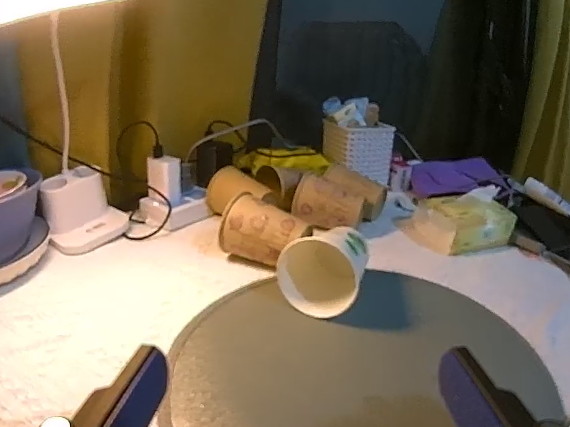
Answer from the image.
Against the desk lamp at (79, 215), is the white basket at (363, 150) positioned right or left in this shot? right
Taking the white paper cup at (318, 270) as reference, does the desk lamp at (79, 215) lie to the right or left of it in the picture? left
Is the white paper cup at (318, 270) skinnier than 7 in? yes
